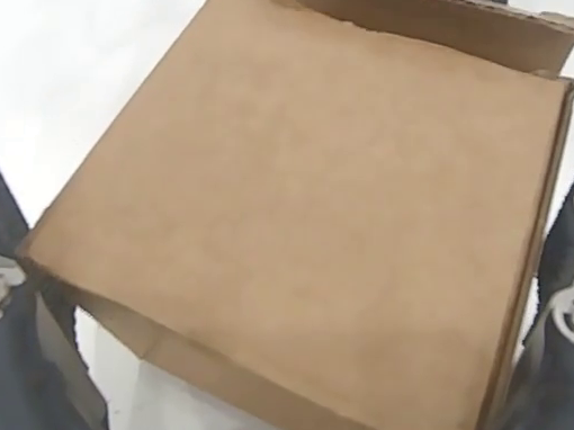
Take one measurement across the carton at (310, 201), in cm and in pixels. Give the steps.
Real size ≈ 8.5 cm
Edge pixels: (96, 143), (534, 262)
Size in the image = sqrt((534 - 96)^2 + (262 - 143)^2) = 454 px
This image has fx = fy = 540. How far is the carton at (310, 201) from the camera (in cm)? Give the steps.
Distance = focal length * real size / size in the image = 540 * 8.5 / 454 = 10.1 cm
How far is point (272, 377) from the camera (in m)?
0.09
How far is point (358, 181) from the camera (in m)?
0.10
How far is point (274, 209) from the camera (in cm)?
9.7
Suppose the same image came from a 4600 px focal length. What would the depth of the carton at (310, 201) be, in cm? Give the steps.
Distance = focal length * real size / size in the image = 4600 * 8.5 / 454 = 86.1 cm
